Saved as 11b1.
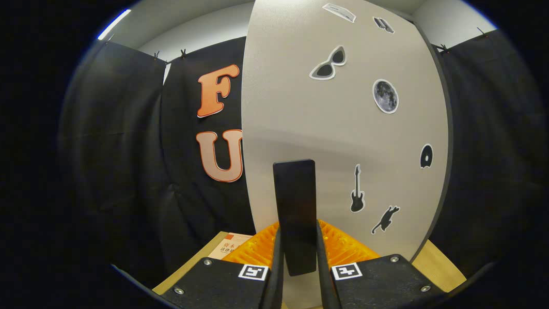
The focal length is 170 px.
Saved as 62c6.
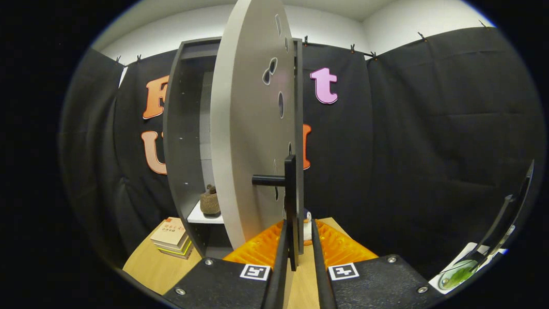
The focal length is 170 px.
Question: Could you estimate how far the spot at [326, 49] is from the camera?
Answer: About 937 mm

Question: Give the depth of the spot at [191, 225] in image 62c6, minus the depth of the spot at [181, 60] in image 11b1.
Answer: -429 mm

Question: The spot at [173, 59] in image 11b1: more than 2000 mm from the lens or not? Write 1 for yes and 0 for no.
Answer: 0

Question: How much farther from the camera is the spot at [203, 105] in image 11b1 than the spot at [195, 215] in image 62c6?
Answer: 370 mm

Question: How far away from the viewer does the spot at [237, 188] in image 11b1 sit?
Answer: About 812 mm

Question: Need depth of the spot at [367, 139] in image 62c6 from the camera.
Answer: About 1006 mm

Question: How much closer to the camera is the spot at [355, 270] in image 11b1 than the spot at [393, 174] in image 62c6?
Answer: 818 mm

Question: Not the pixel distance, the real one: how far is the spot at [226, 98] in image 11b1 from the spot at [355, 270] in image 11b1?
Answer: About 868 mm

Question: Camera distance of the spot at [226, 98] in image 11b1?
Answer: About 784 mm

